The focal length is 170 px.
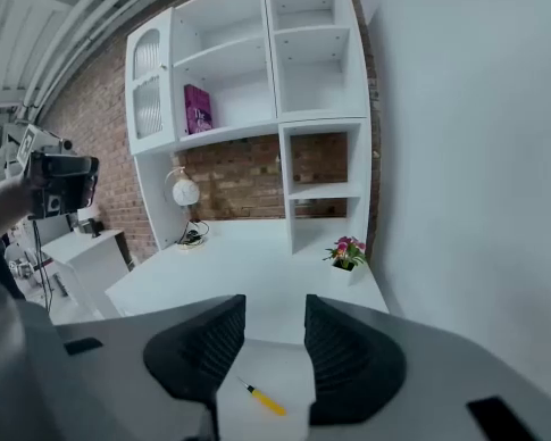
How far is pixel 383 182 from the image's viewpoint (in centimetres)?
75.6

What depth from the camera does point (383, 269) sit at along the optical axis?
772 mm

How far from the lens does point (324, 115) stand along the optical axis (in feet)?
1.569

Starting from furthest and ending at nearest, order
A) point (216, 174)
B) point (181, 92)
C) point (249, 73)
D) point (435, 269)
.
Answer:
1. point (216, 174)
2. point (249, 73)
3. point (181, 92)
4. point (435, 269)

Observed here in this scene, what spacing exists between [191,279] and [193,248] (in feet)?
0.885

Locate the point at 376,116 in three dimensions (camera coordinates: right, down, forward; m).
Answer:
(0.506, -0.519, 0.692)

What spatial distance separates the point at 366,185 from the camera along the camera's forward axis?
542mm

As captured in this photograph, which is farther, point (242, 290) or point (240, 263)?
point (240, 263)

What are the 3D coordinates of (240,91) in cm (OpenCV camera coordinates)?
(-17.5, -62.1, 69.5)

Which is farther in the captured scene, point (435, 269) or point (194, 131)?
point (194, 131)

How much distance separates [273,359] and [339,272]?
1.111 feet

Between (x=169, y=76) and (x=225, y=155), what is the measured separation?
48.4 centimetres

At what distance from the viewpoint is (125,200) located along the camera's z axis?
1176mm

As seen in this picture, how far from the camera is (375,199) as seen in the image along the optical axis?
0.839 m

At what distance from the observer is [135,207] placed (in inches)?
46.48

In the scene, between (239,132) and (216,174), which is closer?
(239,132)

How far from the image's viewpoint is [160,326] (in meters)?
0.054

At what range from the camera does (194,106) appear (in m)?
0.629

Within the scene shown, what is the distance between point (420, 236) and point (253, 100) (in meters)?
0.895

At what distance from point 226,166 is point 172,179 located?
334 mm

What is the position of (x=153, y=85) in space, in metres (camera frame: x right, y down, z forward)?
(-0.521, -0.561, 0.514)

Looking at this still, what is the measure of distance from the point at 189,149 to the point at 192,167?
0.370 feet

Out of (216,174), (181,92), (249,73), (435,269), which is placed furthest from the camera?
(216,174)
